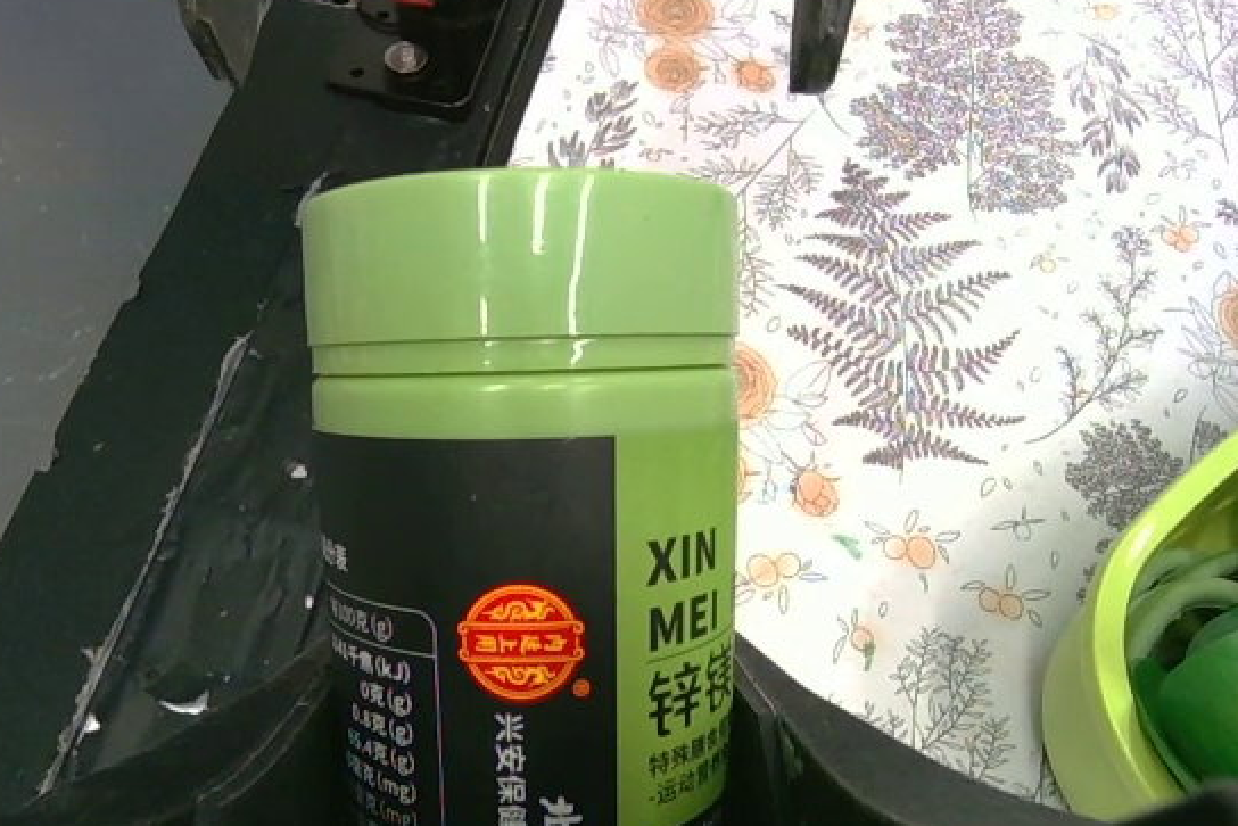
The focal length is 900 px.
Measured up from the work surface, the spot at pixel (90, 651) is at 0 cm.
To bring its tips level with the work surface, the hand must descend 16 cm.
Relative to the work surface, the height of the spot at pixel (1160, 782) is 8 cm.
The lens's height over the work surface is 30 cm.
